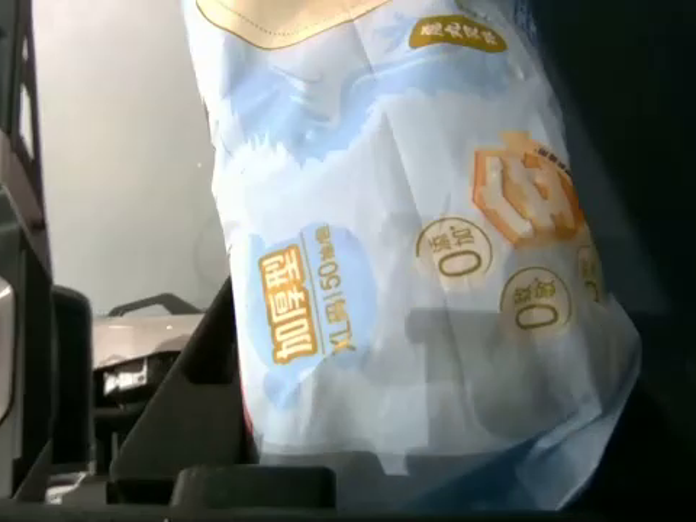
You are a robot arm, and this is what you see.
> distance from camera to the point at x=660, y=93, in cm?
18.7
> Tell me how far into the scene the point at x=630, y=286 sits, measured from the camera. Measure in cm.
16.9
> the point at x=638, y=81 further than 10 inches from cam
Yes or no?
no
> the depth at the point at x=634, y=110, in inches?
7.4
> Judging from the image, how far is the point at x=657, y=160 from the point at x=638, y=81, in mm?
36
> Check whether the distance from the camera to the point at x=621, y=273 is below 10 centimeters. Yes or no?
no
